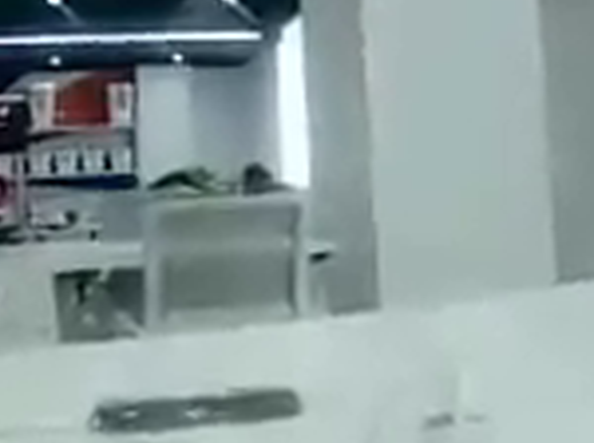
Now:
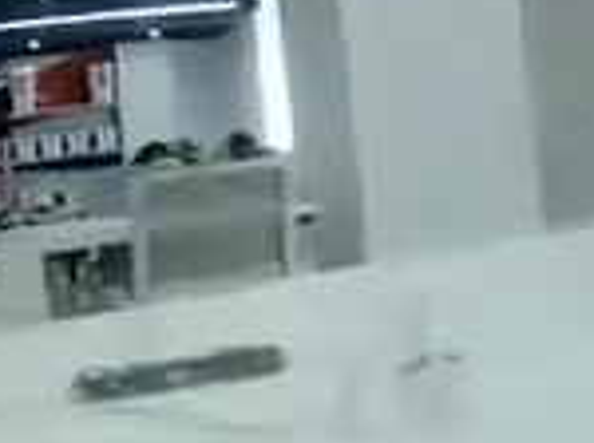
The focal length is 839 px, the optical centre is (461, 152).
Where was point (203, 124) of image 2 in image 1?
[222, 154]
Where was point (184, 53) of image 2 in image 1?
[206, 80]
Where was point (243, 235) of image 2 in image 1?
[255, 269]
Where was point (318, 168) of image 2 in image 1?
[334, 206]
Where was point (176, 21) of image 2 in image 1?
[199, 48]
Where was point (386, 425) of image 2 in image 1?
out of view
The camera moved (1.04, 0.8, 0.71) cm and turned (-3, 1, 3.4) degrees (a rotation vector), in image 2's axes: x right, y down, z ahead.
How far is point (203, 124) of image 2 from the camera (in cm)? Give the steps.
In image 1: (222, 154)
Lens distortion: too large to triangulate
Depth ≈ 488.1 cm
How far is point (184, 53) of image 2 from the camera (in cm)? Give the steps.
In image 1: (206, 80)
Lens distortion: too large to triangulate
Depth ≈ 493.0 cm
